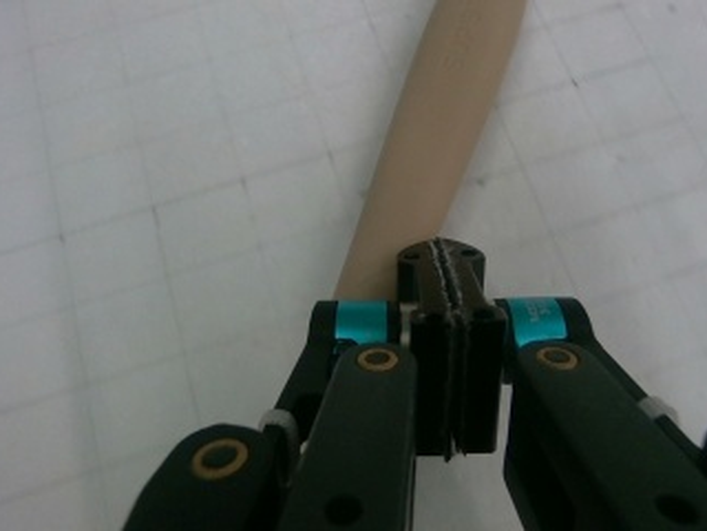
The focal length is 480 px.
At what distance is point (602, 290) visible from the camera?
0.361ft

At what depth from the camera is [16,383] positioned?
0.382 ft

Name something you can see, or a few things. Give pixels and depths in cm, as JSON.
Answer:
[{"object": "handle", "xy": [438, 142], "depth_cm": 9.9}]

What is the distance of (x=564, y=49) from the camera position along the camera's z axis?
0.128 m

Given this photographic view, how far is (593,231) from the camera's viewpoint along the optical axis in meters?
0.114

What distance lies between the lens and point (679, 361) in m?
0.105

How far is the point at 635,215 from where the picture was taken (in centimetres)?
11.4

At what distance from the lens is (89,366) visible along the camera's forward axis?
0.116 meters

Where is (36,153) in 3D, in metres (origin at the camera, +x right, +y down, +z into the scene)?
(-0.083, -0.029, 0.132)

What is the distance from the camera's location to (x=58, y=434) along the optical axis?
11.2 cm

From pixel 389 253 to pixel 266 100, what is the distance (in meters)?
0.062

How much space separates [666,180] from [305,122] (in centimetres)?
9.4

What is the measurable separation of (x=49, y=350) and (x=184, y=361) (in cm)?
3.3

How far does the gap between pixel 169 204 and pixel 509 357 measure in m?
0.092

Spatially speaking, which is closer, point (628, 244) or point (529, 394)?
point (529, 394)

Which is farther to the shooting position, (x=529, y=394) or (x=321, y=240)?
(x=321, y=240)

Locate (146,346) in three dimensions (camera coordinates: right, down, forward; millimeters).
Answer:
(-48, 19, 116)
